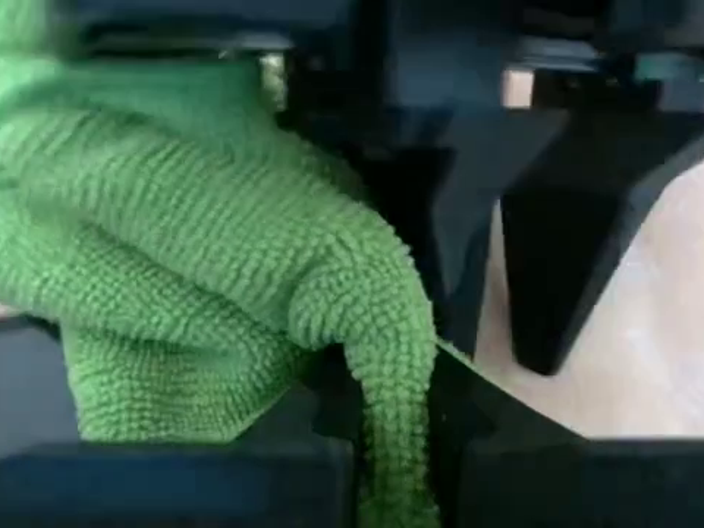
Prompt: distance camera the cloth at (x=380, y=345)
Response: Approximately 8.0 cm

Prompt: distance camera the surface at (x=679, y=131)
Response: Approximately 11.7 cm

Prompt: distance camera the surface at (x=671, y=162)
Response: Approximately 11.4 cm

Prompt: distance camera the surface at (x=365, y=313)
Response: Approximately 8.2 cm

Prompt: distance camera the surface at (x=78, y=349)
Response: Approximately 9.7 cm

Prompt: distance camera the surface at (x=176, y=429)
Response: Approximately 9.3 cm

